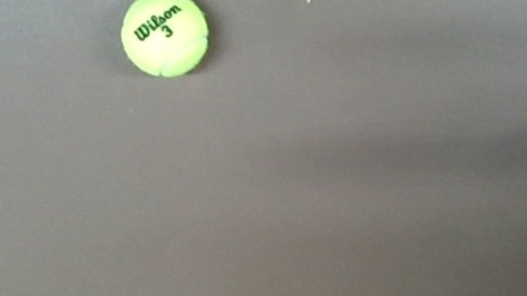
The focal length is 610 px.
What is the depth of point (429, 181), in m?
0.560
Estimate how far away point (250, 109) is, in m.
0.540
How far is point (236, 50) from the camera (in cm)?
52.7
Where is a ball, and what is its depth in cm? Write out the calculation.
Pixel: (162, 35)
Edge pixels: (122, 34), (208, 34)
Apparent size = 208 - 122 = 86 px
Physical size ~ 6.7 cm
Depth = focal length * physical size / apparent size = 610 * 6.7 / 86 = 47.5 cm
